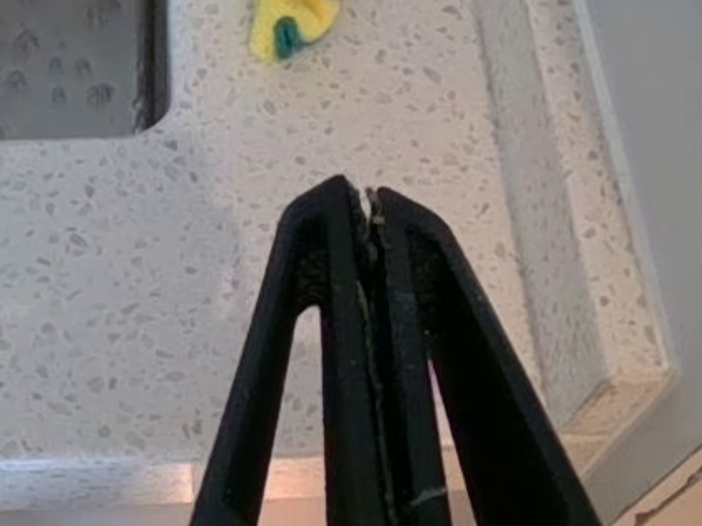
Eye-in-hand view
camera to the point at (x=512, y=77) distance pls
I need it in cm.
33.3 centimetres
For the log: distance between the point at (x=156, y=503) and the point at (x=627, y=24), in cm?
18.7 centimetres
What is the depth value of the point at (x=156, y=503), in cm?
31.3 centimetres
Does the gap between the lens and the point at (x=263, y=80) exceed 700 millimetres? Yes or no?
no
